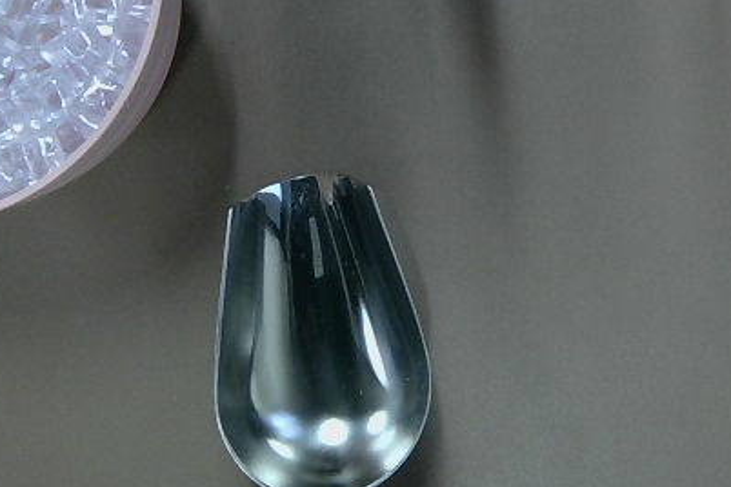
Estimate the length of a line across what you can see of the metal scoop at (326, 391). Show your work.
Actual size ≈ 9.7 cm
Endpoints: (215, 391), (430, 391)
Size in the image = 430 - 215 = 215 px
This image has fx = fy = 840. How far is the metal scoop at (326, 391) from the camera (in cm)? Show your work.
Distance = focal length · actual size / size in the image = 840 · 9.7 / 215 = 37.9 cm
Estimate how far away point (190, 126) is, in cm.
42.5
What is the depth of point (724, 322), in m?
0.393
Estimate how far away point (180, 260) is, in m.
0.420
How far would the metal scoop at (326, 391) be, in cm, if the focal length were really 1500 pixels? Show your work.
Distance = focal length · actual size / size in the image = 1500 · 9.7 / 215 = 67.7 cm
